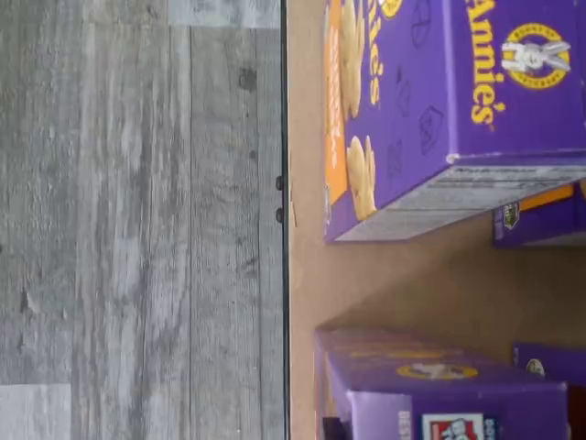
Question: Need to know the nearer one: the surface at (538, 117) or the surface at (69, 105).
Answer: The surface at (538, 117)

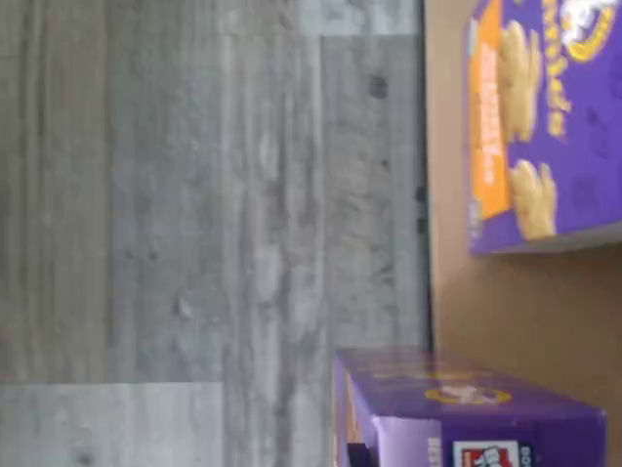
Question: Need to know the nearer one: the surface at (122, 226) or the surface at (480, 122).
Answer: The surface at (480, 122)

